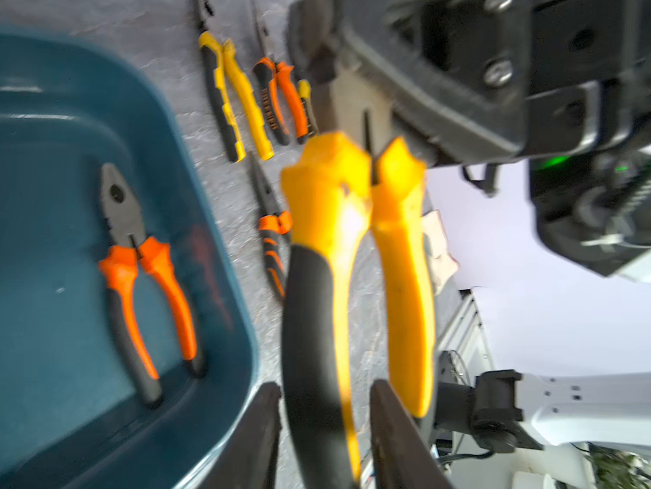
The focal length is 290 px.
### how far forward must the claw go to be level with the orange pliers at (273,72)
Roughly 327 millimetres

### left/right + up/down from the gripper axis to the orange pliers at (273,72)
Left 54 millimetres / up 88 millimetres

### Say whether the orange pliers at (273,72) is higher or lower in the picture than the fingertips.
Higher

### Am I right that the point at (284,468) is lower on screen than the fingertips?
Yes

